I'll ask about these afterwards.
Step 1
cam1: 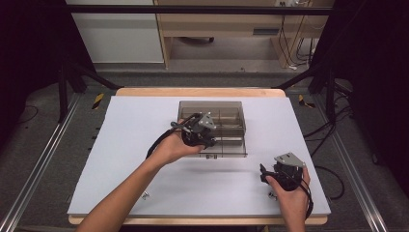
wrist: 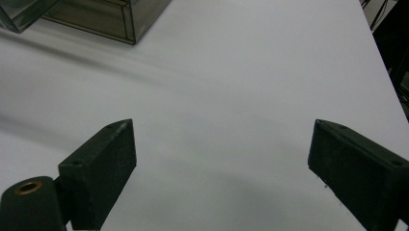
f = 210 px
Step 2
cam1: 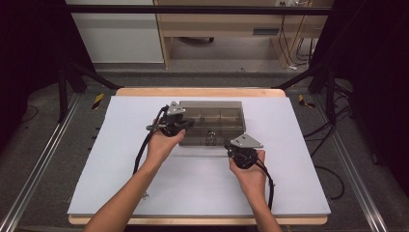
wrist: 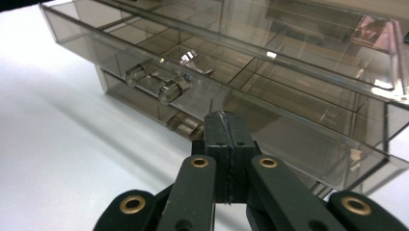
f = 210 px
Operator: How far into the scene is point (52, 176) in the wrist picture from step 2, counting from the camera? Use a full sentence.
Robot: Point (52, 176) in the wrist picture from step 2 is at a depth of 164 mm.
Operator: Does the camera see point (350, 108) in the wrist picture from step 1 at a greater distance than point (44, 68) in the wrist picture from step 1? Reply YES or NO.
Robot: YES
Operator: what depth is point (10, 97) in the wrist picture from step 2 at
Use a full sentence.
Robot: The camera is separated from point (10, 97) in the wrist picture from step 2 by 223 mm.
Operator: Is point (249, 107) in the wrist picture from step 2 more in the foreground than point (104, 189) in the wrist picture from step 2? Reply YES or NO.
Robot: YES
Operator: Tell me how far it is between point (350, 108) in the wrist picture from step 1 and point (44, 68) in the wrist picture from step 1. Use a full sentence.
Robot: The distance of point (350, 108) in the wrist picture from step 1 from point (44, 68) in the wrist picture from step 1 is about 249 mm.
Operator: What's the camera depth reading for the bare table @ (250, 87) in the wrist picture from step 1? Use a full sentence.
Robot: The bare table @ (250, 87) in the wrist picture from step 1 has a depth from the camera of 176 mm.
